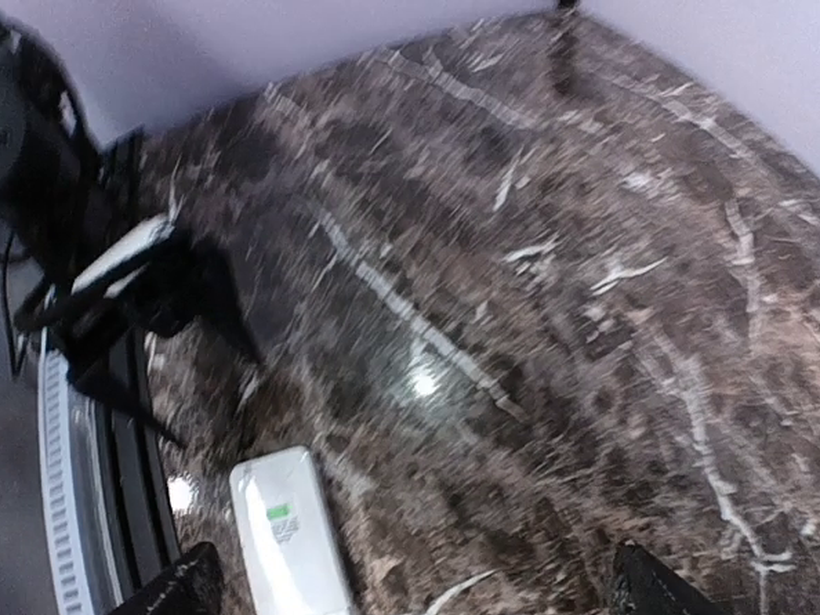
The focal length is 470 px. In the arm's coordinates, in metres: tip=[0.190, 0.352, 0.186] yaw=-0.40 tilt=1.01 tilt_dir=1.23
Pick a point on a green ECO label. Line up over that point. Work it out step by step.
Green ECO label: pixel (279, 512)
Going straight down, the gripper lands at: (446, 589)
Offset right in the image ~ -0.097 m
Offset up in the image ~ 0.044 m
Image right, in the arm's axes = (cos(yaw), sin(yaw)) = (cos(-0.40), sin(-0.40)) = (0.921, -0.389)
Image up, in the arm's axes = (-sin(yaw), cos(yaw)) = (0.389, 0.921)
Move = offset right * image right + offset up * image up = -0.097 * (0.921, -0.389) + 0.044 * (0.389, 0.921) = (-0.072, 0.078) m
Goal = tip + move = (0.190, 0.352) + (-0.072, 0.078) = (0.118, 0.430) m
Distance to move = sqrt((-0.072)**2 + 0.078**2) = 0.106 m
Lined up already (within 0.02 m)? 0.106 >= 0.02, so no
